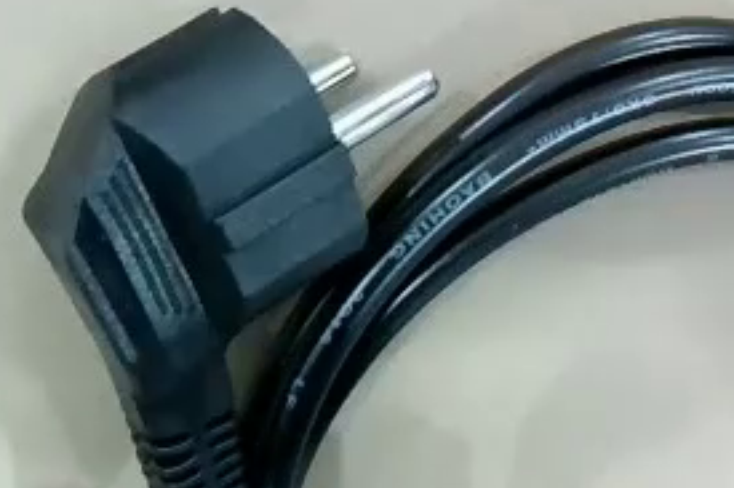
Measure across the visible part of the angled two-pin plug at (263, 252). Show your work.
Real size ≈ 3.7 cm
Edge pixels: (92, 332), (361, 207)
Size in the image = √((361 − 92)² + (332 − 207)²) = 297 px
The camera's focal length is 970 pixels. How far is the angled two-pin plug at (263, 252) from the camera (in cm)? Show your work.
Depth = focal length × real size / size in the image = 970 × 3.7 / 297 = 12.1 cm
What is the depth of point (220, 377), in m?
0.126
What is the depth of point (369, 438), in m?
0.153
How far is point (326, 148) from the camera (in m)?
0.113
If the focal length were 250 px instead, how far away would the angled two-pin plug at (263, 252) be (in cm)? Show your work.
Depth = focal length × real size / size in the image = 250 × 3.7 / 297 = 3.1 cm
